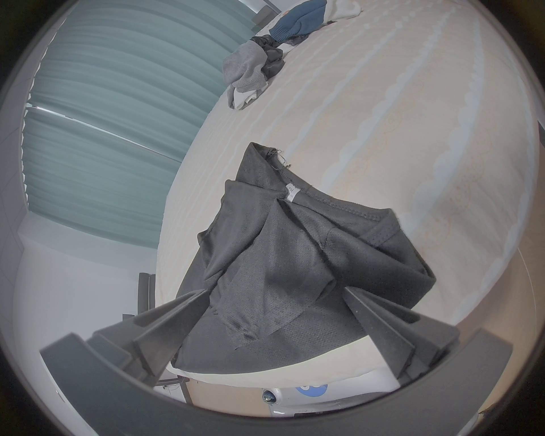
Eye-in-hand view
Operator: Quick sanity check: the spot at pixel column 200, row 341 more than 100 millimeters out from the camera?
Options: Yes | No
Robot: Yes
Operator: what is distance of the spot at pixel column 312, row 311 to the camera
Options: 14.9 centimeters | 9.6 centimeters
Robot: 9.6 centimeters
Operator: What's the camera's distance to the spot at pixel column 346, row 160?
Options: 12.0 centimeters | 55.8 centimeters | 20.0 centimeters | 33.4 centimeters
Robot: 12.0 centimeters
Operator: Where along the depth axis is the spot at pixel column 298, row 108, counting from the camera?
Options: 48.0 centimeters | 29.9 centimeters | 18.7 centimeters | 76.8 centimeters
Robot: 18.7 centimeters
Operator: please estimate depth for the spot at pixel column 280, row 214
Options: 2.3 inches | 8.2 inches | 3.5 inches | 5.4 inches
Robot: 5.4 inches
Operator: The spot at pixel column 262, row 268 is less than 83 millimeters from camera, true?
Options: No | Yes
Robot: No
